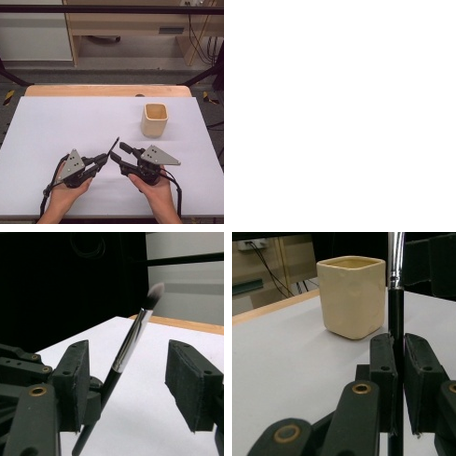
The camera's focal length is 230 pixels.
Operator: distance from camera to the cup at (352, 295)?
Robot: It's 30.3 centimetres away.
Operator: Tell me the distance from the viewpoint to the point at (401, 311).
Robot: Around 8.9 centimetres.
Operator: What depth would a depth sensor at the camera report for the point at (425, 329)?
Robot: Maybe 36.2 centimetres.
